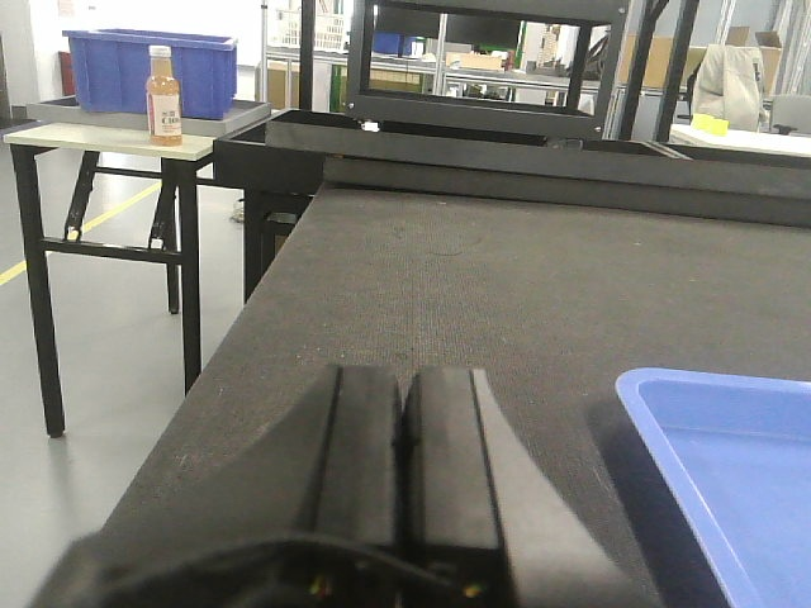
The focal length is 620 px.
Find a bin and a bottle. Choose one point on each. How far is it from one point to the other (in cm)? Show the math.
Bin: pixel (115, 70), depth ~ 129.3 cm
Bottle: pixel (162, 95), depth ~ 118.9 cm
Offset in the image plane ~ 15.6 cm
Depth offset = 129.3 - 118.9 = 10.4 cm
Straight-line distance = sqrt(offset in the image plane**2 + depth offset**2) = sqrt(15.6**2 + 10.4**2) = 18.7 cm
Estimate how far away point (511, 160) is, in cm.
91.8
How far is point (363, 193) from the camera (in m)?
0.94
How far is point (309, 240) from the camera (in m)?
0.72
